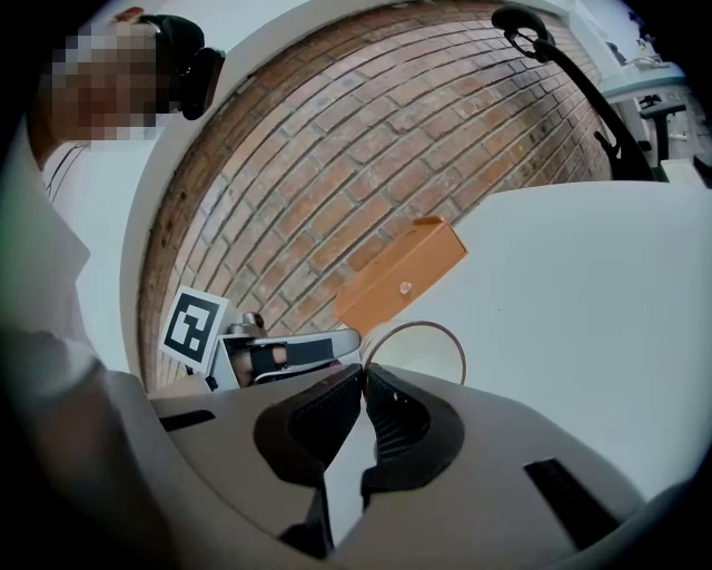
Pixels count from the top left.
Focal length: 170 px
Assess if the surface at (x=357, y=376) is at a larger distance from the camera than the surface at (x=319, y=168).
no

How far are the surface at (x=359, y=175) and the surface at (x=357, y=376) from each other? Use a full sentence.
The Euclidean distance from the surface at (x=359, y=175) to the surface at (x=357, y=376) measures 388 millimeters.

How much distance lies between the surface at (x=345, y=177) and the surface at (x=319, y=168), point to point? Use a full sentence.
The real-world distance between the surface at (x=345, y=177) and the surface at (x=319, y=168) is approximately 63 millimeters.

So how far away from us is the surface at (x=455, y=156) in this picture? Use a full sentence.
The range from the camera to the surface at (x=455, y=156) is 322 millimeters.

